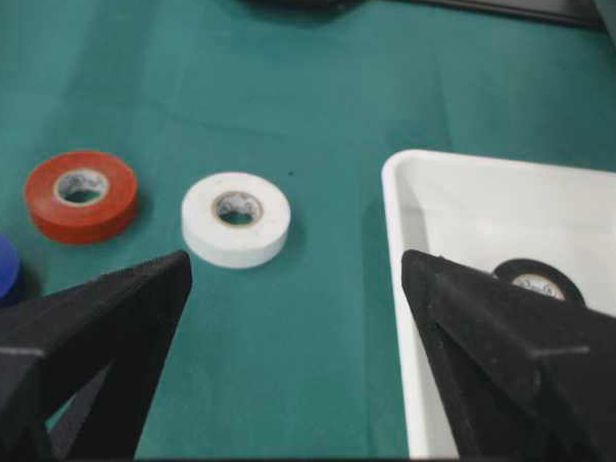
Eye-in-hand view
Prompt: I'm trying to tell which is farther from the camera, pixel (x=167, y=17) or pixel (x=587, y=32).
Response: pixel (x=587, y=32)

Prompt: what is distance between pixel (x=191, y=411) and pixel (x=40, y=307)
(Unit: meters)
Response: 0.264

Prompt: depth from camera for pixel (x=40, y=307)
(Unit: meters)
Response: 0.108

Prompt: Which of these two is further from the camera: pixel (x=243, y=32), pixel (x=498, y=358)?
Response: pixel (x=243, y=32)

Prompt: Need depth of pixel (x=257, y=21) from the camera. (Unit: meters)
Response: 0.635

Prompt: What depth does the camera see pixel (x=191, y=411) at? (Unit: meters)
Response: 0.357

